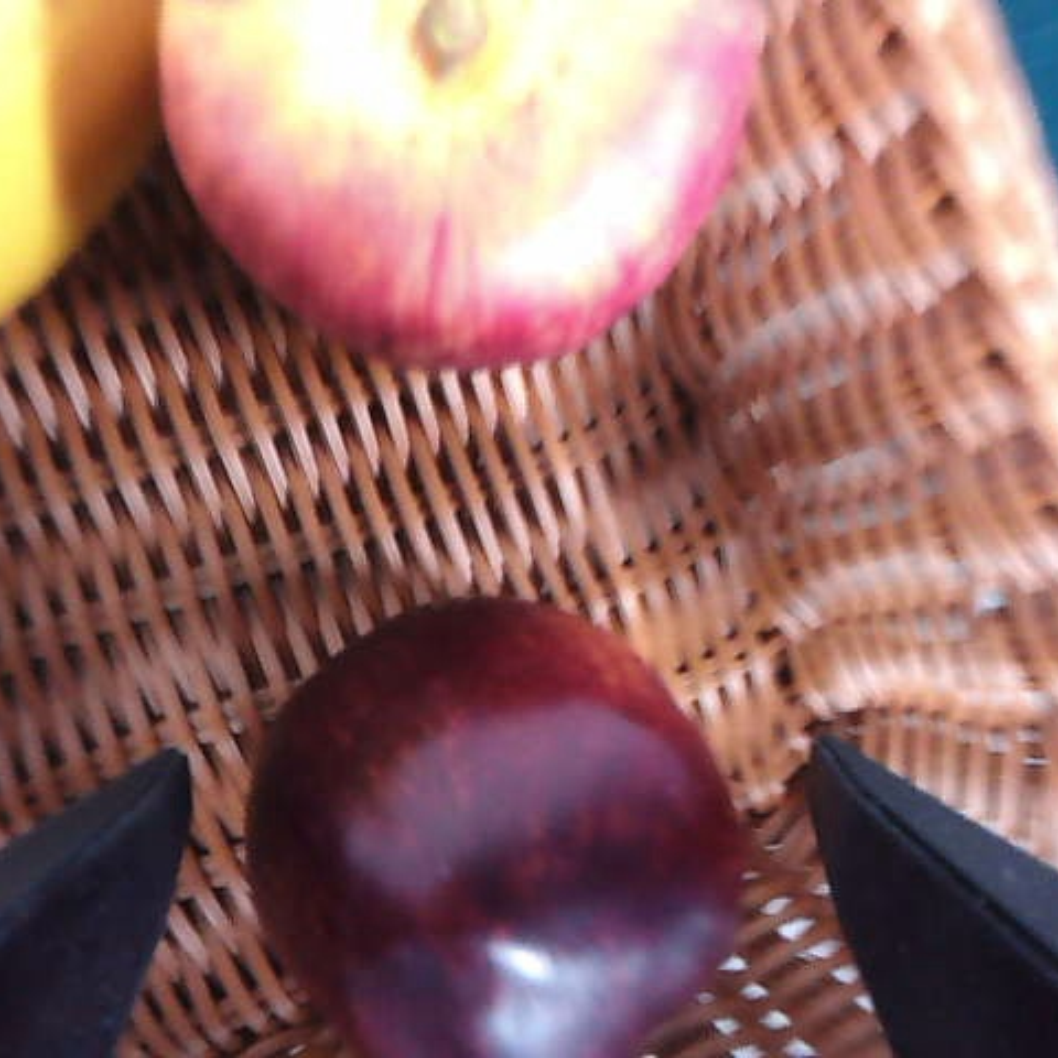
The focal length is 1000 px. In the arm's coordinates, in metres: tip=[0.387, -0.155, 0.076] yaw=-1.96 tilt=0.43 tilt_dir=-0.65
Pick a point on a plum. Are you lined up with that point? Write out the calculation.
Plum: pixel (499, 829)
Spot straight below the gripper: (511, 771)
Gap right in the picture ≈ -0.003 m
Gap up in the picture ≈ -0.003 m
Picture right, in the arm's axes = (cos(yaw), sin(yaw)) = (cos(-1.96), sin(-1.96)) = (-0.379, -0.925)
Picture up, in the arm's axes = (-sin(yaw), cos(yaw)) = (0.925, -0.379)
Move = gap right × picture right + gap up × picture up = -0.003 × (-0.379, -0.925) + (-0.003) × (0.925, -0.379) = (-0.002, 0.004) m
Goal = tip + move = (0.387, -0.155) + (-0.002, 0.004) = (0.385, -0.151) m
Distance to move = √((-0.002)² + 0.004²) = 0.004 m
Lined up (within 0.02 m)? 0.004 < 0.02, so yes
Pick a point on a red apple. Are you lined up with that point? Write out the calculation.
Red apple: pixel (457, 166)
Spot straight below the gripper: (511, 771)
Gap right in the picture ≈ -0.007 m
Gap up in the picture ≈ 0.065 m
Picture right, in the arm's axes = (cos(yaw), sin(yaw)) = (cos(-1.96), sin(-1.96)) = (-0.379, -0.925)
Picture up, in the arm's axes = (-sin(yaw), cos(yaw)) = (0.925, -0.379)
Move = gap right × picture right + gap up × picture up = -0.007 × (-0.379, -0.925) + 0.065 × (0.925, -0.379) = (0.063, -0.018) m
Goal = tip + move = (0.387, -0.155) + (0.063, -0.018) = (0.450, -0.173) m
Distance to move = √(0.063² + (-0.018)²) = 0.066 m
Lined up (within 0.02 m)? 0.066 ≥ 0.02, so no
